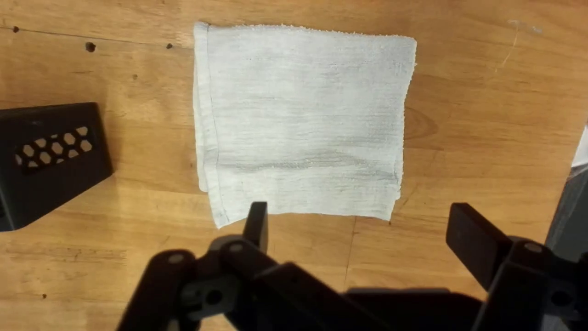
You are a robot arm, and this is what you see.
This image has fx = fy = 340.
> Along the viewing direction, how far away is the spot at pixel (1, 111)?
Depth: 27.9 cm.
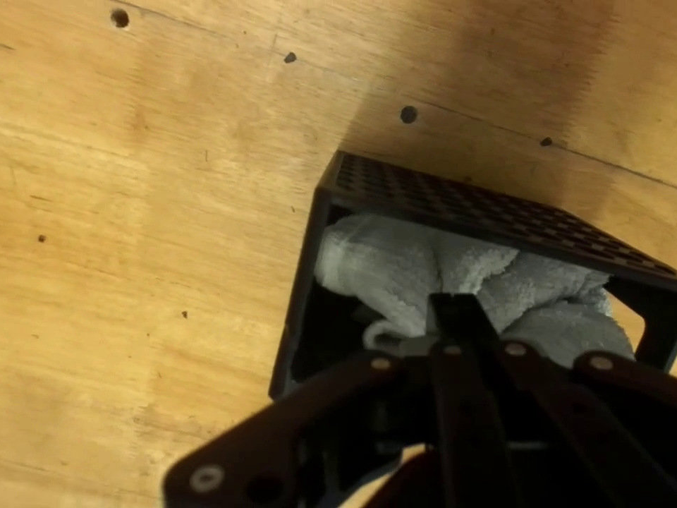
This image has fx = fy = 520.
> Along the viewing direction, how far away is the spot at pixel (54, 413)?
Depth: 34.9 cm.
